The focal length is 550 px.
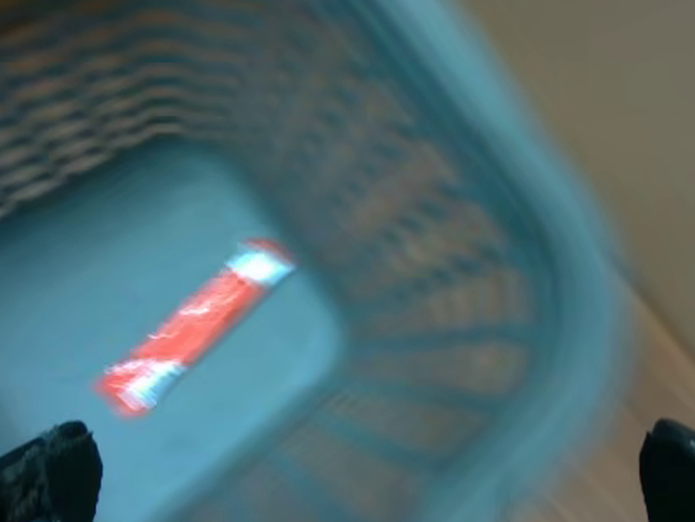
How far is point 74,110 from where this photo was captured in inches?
14.08

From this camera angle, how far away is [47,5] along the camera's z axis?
11.01 inches

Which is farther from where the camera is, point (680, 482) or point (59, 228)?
point (59, 228)

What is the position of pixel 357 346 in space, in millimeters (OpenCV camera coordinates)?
(8, 64, 410)

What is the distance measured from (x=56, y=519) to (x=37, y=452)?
12 millimetres

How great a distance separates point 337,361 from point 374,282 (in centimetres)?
9.0

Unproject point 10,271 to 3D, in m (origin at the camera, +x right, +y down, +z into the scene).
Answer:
(-0.228, 0.007, 0.379)

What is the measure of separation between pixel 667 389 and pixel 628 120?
0.937 ft

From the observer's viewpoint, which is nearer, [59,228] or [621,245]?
[59,228]

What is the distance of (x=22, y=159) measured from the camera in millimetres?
359

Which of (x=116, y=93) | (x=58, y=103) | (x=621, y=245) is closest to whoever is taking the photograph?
(x=58, y=103)

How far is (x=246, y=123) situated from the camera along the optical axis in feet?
1.193

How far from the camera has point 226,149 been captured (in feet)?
1.368

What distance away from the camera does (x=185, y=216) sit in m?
0.416

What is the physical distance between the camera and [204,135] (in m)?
0.421

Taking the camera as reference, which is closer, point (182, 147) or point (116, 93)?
point (116, 93)

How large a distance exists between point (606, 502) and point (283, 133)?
0.448 metres

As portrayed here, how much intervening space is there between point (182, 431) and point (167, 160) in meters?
0.199

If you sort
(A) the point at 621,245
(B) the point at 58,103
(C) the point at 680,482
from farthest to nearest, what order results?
(A) the point at 621,245
(B) the point at 58,103
(C) the point at 680,482

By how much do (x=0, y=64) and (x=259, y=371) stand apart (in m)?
0.246

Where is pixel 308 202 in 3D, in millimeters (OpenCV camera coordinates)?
(-25, -39, 366)

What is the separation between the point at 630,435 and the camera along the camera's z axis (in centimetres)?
52.4

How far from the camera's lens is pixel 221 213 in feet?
1.393
